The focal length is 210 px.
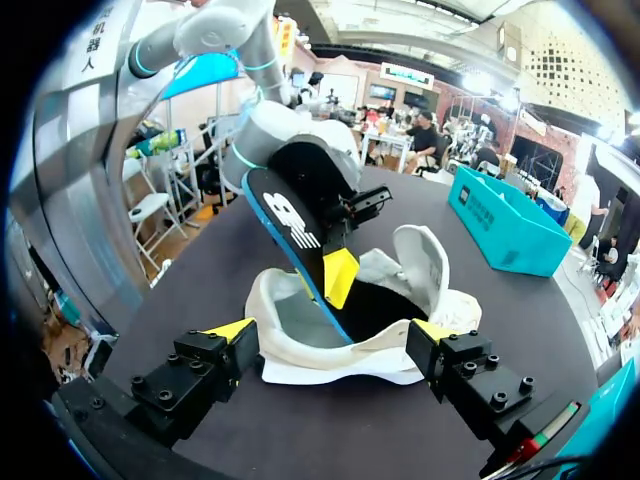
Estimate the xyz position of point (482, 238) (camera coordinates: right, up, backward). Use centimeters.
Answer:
(37.3, 1.9, -43.6)

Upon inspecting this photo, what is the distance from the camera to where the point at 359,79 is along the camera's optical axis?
464.7cm

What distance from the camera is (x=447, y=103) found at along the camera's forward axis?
4.370 metres

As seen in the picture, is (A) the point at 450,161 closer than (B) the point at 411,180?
No

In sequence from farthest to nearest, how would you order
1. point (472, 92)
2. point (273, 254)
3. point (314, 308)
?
point (472, 92)
point (273, 254)
point (314, 308)

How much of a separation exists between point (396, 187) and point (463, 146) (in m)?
4.728

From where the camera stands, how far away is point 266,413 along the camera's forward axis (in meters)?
0.156

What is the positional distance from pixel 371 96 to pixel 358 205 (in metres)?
6.415

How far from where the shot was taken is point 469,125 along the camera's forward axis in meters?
3.519

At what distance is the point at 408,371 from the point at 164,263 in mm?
1063

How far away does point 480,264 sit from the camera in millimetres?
393

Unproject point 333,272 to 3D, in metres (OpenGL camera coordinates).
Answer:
(0.000, -0.019, -0.151)

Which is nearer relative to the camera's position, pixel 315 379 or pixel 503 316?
pixel 315 379

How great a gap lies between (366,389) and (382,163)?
10.353ft

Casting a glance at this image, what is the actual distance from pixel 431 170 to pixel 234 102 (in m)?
3.501

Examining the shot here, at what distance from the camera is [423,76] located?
414.7cm

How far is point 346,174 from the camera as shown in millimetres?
220

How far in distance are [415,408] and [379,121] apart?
2.901m

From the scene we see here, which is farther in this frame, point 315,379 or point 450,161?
point 450,161

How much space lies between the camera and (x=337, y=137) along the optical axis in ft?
0.931

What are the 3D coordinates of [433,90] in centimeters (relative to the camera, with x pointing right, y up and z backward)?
(284.2, 444.4, -430.4)

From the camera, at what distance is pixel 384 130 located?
7.652ft

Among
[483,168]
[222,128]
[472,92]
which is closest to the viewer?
[222,128]
